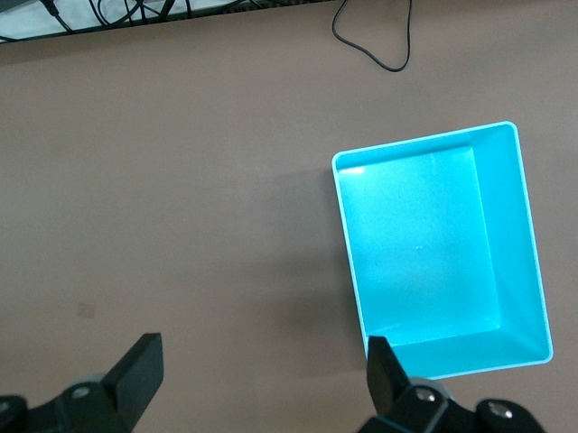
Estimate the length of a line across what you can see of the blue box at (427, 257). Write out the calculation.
True size ~ 25.0 cm
Edges: (351, 270), (533, 240)
Size in the image = sqrt((533 - 351)**2 + (270 - 240)**2) = 184 px
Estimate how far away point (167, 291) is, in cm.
57.6
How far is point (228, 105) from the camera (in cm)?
56.6
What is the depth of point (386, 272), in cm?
55.4
